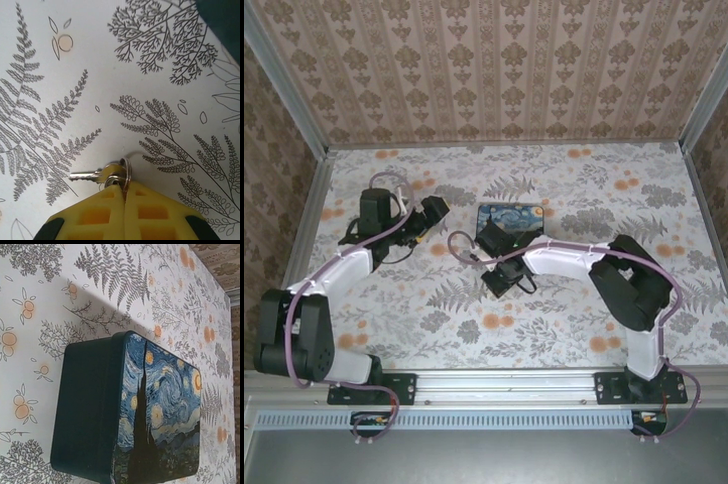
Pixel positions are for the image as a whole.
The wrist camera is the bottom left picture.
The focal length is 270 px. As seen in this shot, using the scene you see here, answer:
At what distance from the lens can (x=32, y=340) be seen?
0.765 feet

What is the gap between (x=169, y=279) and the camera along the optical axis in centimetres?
47.3

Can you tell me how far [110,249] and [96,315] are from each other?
0.320ft

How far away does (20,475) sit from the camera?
214 millimetres

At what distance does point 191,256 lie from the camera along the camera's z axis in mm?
572

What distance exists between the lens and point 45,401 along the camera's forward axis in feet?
0.788

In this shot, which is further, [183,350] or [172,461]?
[183,350]

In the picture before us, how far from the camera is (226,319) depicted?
75.9cm

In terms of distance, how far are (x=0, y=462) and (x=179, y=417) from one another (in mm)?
180

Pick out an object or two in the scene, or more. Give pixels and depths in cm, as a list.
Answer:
- box (127, 410): 21.4 cm

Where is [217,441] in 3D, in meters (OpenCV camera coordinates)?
(0.226, 0.180, 0.617)

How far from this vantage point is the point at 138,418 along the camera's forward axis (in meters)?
0.226

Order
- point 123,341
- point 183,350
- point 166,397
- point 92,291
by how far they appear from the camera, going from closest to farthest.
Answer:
point 123,341 → point 166,397 → point 92,291 → point 183,350

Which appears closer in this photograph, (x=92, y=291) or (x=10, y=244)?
(x=10, y=244)

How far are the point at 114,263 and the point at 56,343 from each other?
15.1 cm

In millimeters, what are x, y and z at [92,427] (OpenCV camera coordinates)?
(-22, 52, 215)

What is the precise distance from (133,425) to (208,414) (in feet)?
1.343

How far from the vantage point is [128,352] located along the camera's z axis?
219 millimetres
